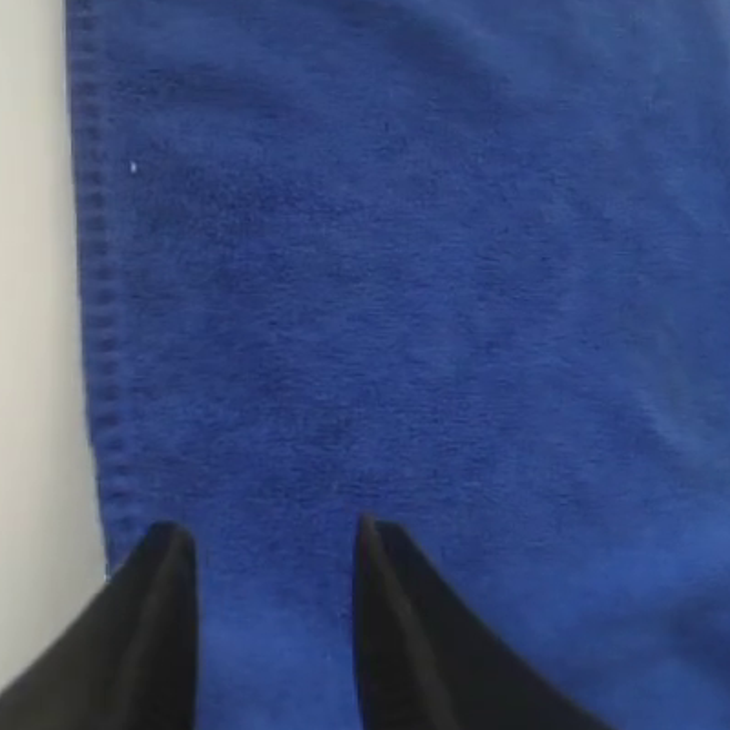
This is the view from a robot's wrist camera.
Operator: is it lined up with the deep blue terry cloth towel seen at x=466, y=238 within 2 centimeters or not
Return a boolean.
Robot: false
Operator: find the forward offset of the deep blue terry cloth towel seen at x=466, y=238 from the fingertips along the tool axis
In centimetres, please.
Robot: About 11 centimeters along the axis.
